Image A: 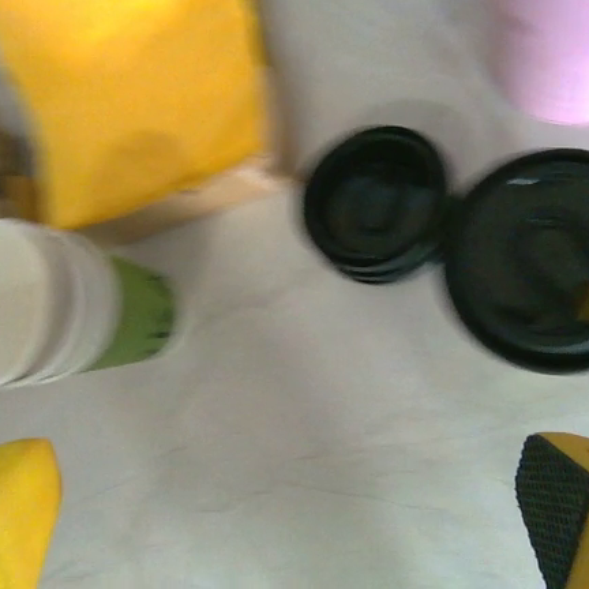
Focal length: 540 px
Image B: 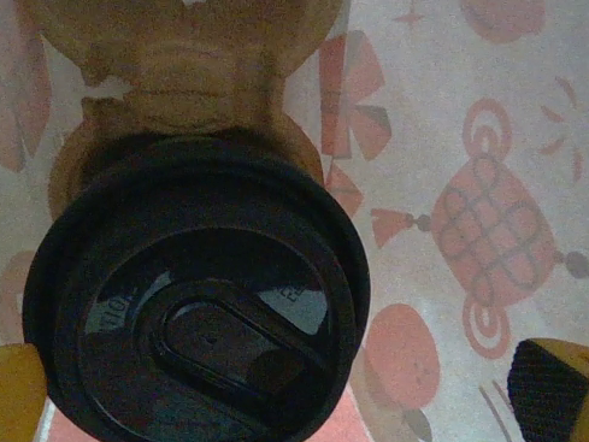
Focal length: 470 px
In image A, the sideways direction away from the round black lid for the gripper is left.
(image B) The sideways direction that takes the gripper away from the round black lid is right.
